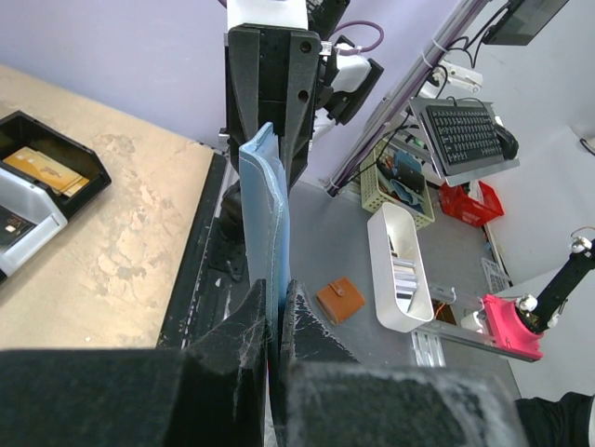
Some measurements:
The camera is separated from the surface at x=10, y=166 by 556 mm.
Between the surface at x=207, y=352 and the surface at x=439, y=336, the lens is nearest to the surface at x=207, y=352.
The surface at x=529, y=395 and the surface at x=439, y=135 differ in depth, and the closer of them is the surface at x=439, y=135.
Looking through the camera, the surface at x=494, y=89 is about 2607 mm away.
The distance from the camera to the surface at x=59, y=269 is 575 mm.
